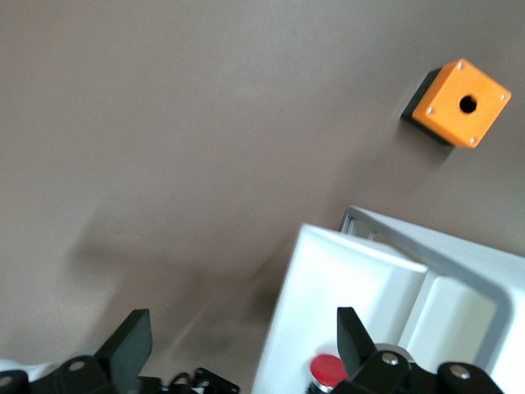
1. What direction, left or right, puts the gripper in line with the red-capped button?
right
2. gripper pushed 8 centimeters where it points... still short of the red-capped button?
yes
